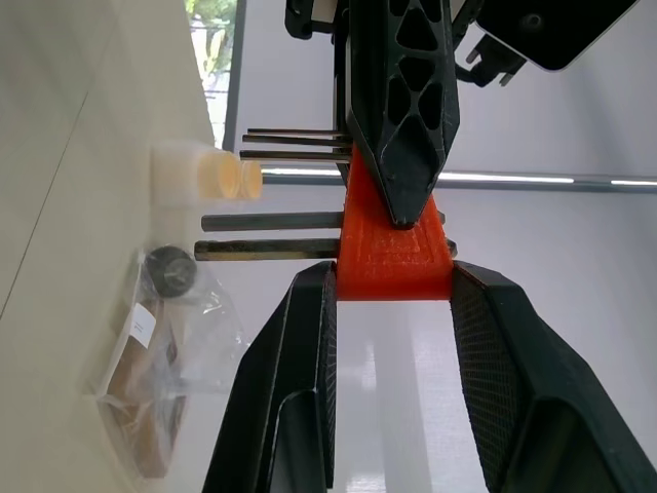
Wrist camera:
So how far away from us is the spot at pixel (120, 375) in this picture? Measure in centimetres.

35.2 cm

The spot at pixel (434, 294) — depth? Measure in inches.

3.7 in

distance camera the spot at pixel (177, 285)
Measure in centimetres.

44.2 cm

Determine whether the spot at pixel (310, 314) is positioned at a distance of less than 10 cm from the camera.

yes

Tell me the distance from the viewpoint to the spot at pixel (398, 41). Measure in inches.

3.7 in

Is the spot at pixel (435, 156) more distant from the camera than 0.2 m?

no

